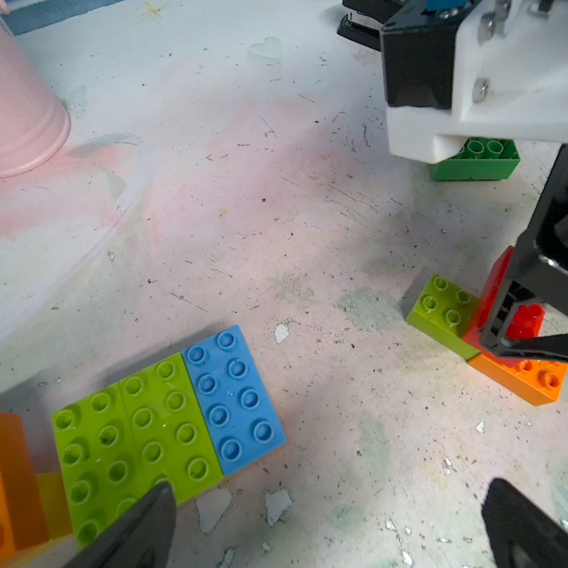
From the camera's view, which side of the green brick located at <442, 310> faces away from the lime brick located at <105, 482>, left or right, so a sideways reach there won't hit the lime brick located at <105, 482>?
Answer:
right
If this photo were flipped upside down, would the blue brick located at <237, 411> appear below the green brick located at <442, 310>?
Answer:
no
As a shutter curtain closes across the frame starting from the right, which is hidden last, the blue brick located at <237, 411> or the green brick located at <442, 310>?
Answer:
the blue brick
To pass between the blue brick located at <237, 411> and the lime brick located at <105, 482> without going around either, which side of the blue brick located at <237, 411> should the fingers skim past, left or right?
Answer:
left
